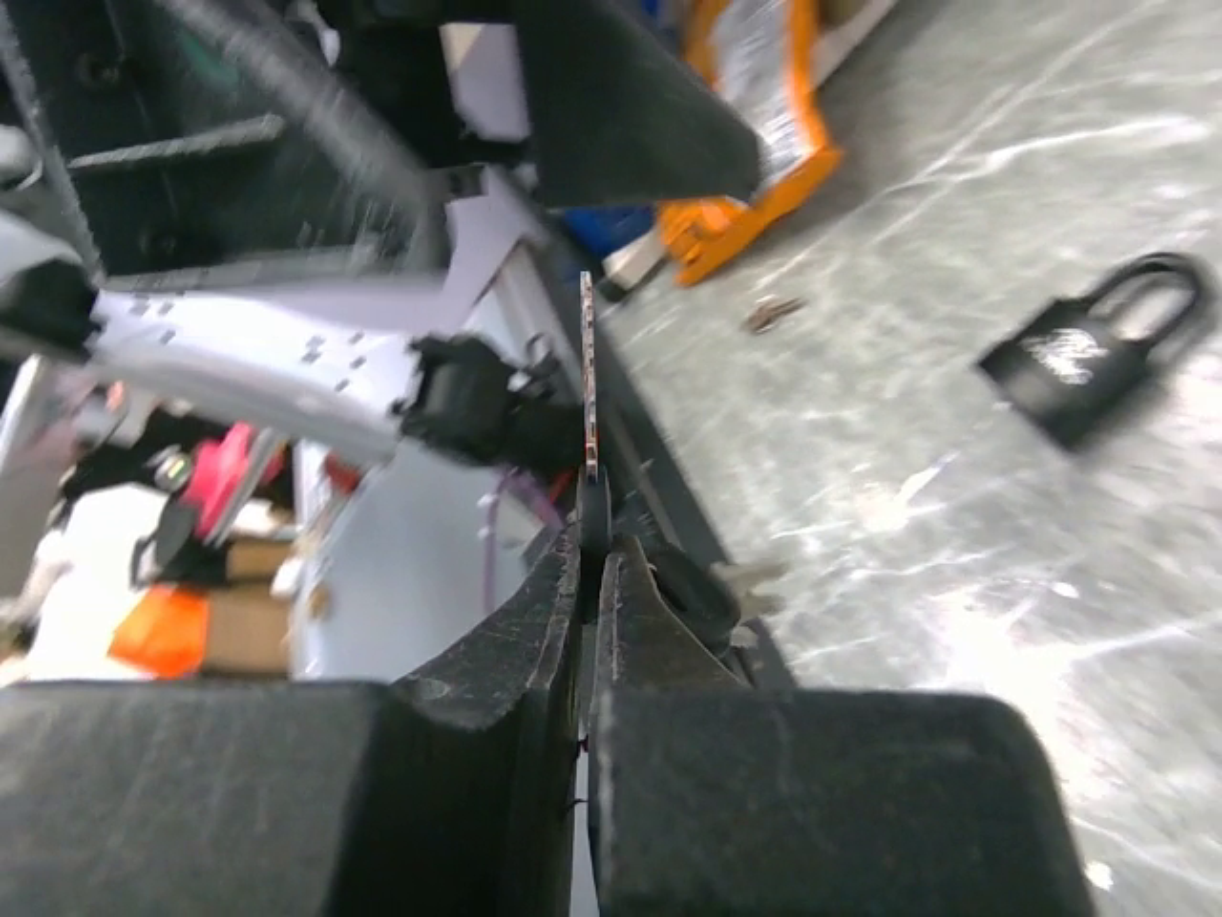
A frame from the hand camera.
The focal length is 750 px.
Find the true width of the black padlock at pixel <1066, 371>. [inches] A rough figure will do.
about 2 in

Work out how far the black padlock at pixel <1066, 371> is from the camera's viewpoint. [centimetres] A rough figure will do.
about 32 cm

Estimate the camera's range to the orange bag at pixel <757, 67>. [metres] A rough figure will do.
about 0.48 m

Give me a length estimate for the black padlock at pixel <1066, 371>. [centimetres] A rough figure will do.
about 9 cm

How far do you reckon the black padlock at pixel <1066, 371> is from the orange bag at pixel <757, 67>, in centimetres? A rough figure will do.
about 29 cm

